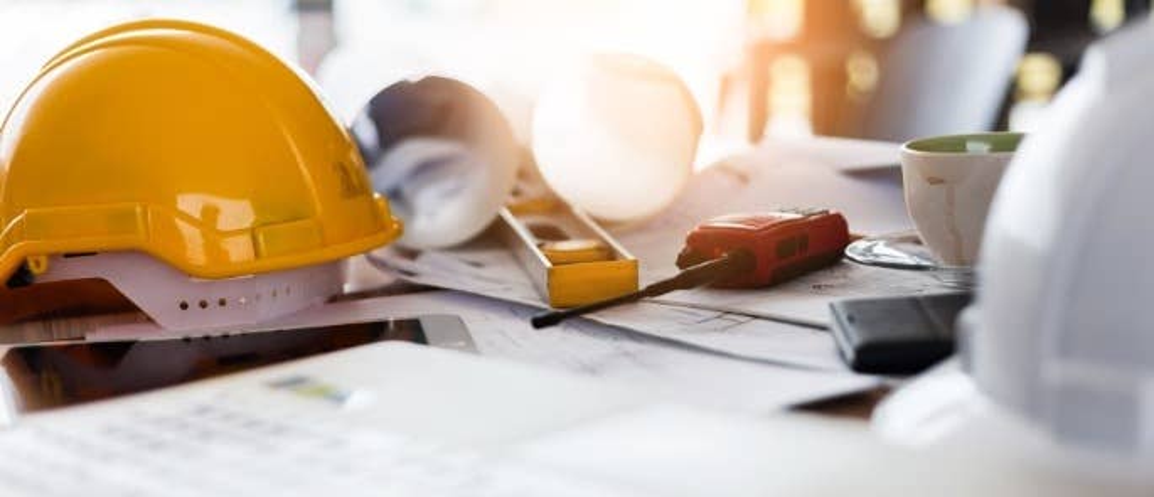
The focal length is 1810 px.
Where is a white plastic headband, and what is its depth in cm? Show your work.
Pixel: (201, 293)
Endpoints: (36, 277), (336, 293)
Span in the image = √((336 − 36)² + (293 − 277)²) = 300 px
True span ≈ 21.2 cm
Depth = focal length × true span / span in the image = 1810 × 21.2 / 300 = 127.9 cm
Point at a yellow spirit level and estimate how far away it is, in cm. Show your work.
Pixel: (566, 253)
Endpoints: (501, 209), (630, 292)
Span in the image = √((630 − 501)² + (292 − 209)²) = 153 px
True span ≈ 11.4 cm
Depth = focal length × true span / span in the image = 1810 × 11.4 / 153 = 134.9 cm
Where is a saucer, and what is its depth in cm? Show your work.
Pixel: (907, 258)
Endpoints: (851, 243), (974, 277)
Span in the image = √((974 − 851)² + (277 − 243)²) = 128 px
True span ≈ 9.8 cm
Depth = focal length × true span / span in the image = 1810 × 9.8 / 128 = 138.6 cm
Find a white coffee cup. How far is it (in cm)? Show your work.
Pixel: (954, 189)
Endpoints: (939, 258), (969, 135)
Span in the image = √((969 − 939)² + (258 − 135)²) = 127 px
True span ≈ 8.9 cm
Depth = focal length × true span / span in the image = 1810 × 8.9 / 127 = 126.8 cm
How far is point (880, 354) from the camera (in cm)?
107.6
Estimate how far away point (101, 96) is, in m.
1.259
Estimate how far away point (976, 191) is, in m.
1.255
